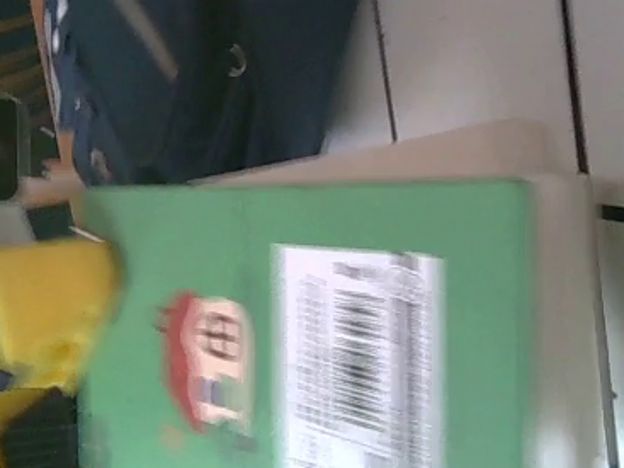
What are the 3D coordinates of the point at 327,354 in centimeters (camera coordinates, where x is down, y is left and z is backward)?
(2.5, -0.3, -14.1)

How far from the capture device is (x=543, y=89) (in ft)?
0.575

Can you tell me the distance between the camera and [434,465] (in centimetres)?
12.6

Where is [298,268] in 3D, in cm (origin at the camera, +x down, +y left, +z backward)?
(0.7, 0.3, -14.5)

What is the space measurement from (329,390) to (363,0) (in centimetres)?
16.9

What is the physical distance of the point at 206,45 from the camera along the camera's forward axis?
0.917 feet

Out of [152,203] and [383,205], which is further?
[152,203]

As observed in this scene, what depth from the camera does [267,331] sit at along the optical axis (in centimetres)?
15.2

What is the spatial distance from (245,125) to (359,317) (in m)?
0.188

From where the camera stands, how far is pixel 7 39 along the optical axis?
0.708m

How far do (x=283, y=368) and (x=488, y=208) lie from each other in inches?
2.36

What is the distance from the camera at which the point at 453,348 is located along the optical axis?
122 millimetres

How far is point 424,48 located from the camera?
22.5 centimetres

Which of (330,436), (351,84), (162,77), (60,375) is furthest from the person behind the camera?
(162,77)

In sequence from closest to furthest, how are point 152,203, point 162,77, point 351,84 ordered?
1. point 152,203
2. point 351,84
3. point 162,77

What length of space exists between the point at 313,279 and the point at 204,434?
54 millimetres

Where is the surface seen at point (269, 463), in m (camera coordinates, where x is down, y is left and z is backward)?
(0.051, 0.009, -0.155)

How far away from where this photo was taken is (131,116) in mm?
359

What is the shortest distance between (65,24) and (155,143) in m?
0.145

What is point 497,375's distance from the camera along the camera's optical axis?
116mm

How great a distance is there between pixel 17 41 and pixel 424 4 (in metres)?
0.616

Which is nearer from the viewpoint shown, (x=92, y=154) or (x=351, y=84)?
(x=351, y=84)
